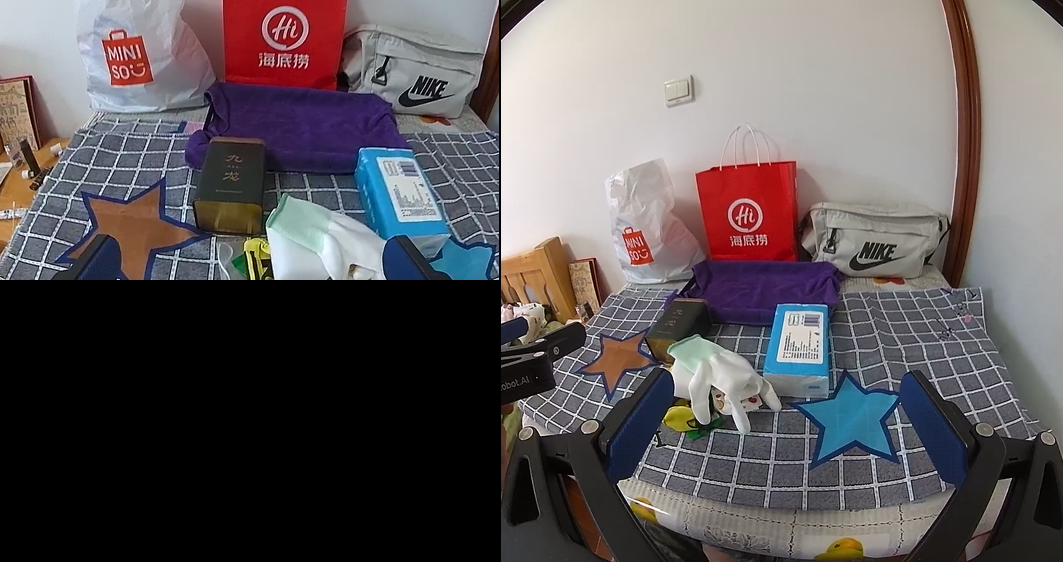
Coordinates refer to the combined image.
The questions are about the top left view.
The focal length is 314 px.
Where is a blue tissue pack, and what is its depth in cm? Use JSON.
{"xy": [401, 197], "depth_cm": 35.8}
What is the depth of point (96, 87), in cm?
55.2
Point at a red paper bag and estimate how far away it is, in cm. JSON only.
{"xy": [284, 24], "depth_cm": 54.5}
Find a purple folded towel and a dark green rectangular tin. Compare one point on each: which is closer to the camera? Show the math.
Purple folded towel: at (304, 125), depth ≈ 56.6 cm
Dark green rectangular tin: at (230, 186), depth ≈ 36.0 cm
Comparison: 36.0 < 56.6
Closer: dark green rectangular tin
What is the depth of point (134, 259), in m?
0.34
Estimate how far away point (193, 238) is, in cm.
37.3
